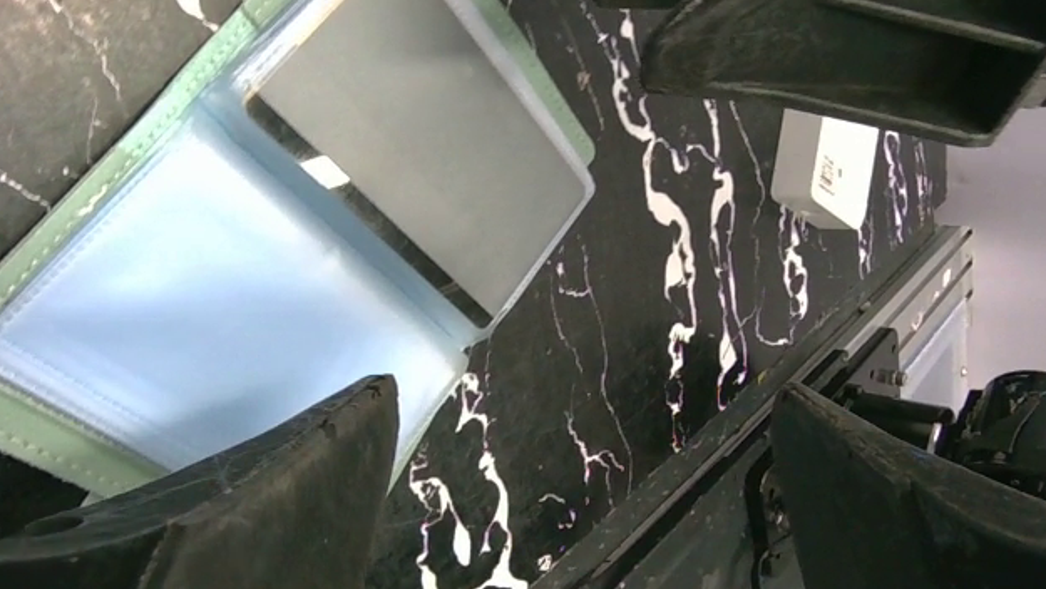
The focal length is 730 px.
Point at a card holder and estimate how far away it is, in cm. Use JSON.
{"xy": [307, 230], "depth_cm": 16.7}
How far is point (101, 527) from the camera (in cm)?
7.3
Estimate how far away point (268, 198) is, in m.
0.160
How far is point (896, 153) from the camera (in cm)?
49.1
